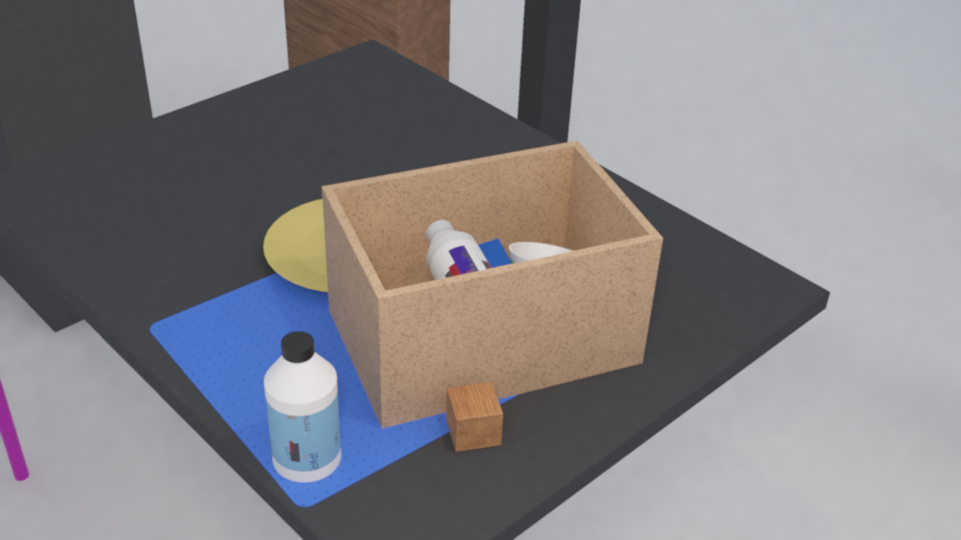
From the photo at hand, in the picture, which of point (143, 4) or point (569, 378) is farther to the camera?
point (143, 4)

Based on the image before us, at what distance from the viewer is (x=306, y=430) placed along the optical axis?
3.451 ft

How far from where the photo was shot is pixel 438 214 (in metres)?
1.266

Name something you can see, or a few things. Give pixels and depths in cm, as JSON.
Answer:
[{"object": "bottle", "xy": [302, 411], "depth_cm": 103.7}]

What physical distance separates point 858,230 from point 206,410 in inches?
87.93

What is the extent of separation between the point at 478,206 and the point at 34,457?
4.557ft

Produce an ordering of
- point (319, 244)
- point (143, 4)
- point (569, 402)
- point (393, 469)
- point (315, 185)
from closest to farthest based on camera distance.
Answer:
point (393, 469) < point (569, 402) < point (319, 244) < point (315, 185) < point (143, 4)

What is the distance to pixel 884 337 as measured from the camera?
2640 millimetres

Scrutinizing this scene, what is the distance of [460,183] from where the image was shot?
1252 mm

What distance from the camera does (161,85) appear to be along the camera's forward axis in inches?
136.77

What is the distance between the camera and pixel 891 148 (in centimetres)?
332.2

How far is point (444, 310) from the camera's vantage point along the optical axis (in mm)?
1091

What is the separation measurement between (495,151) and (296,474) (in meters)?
0.652

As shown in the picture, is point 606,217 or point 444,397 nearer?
point 444,397

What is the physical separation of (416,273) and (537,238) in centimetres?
15.2

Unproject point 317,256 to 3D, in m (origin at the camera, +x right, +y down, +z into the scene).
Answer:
(-0.198, -0.017, 1.375)

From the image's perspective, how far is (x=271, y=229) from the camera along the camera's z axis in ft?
4.578

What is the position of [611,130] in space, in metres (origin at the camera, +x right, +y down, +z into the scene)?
(0.387, -0.412, 3.349)
